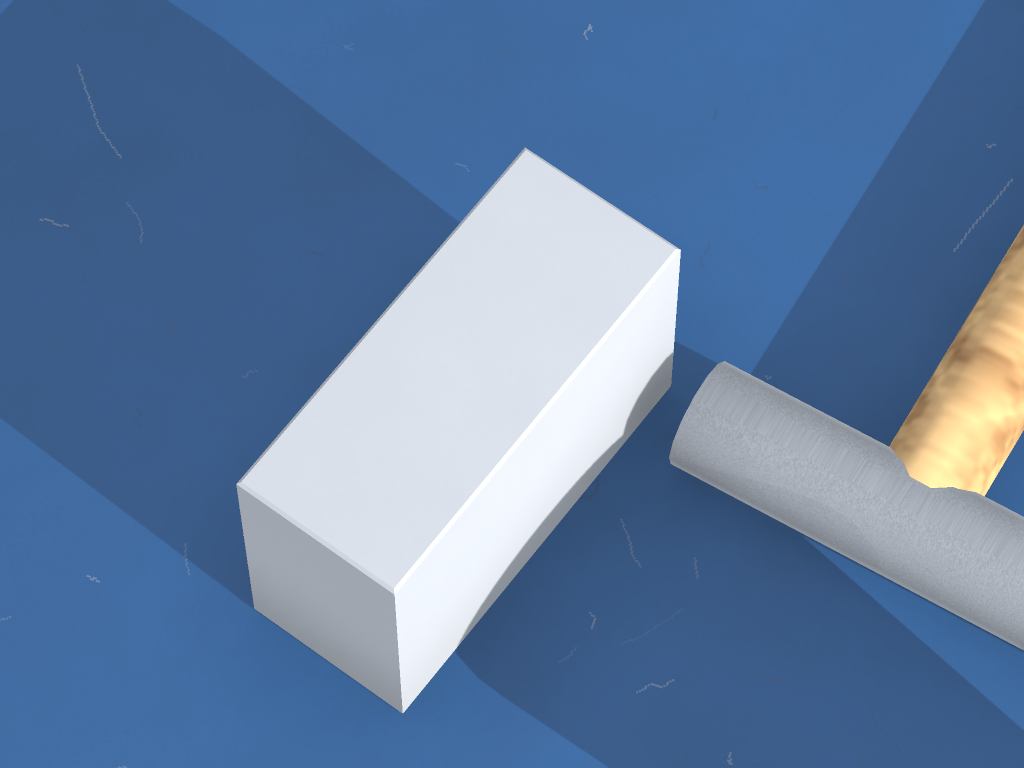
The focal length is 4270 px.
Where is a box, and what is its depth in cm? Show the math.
Pixel: (461, 429)
Endpoints: (291, 633), (631, 217)
Size in the image = √((631 - 291)² + (633 - 217)²) = 537 px
Physical size ≈ 12.5 cm
Depth = focal length · physical size / size in the image = 4270 · 12.5 / 537 = 99.4 cm
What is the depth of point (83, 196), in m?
1.03
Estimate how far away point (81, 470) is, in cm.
100.2
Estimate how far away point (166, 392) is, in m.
1.01
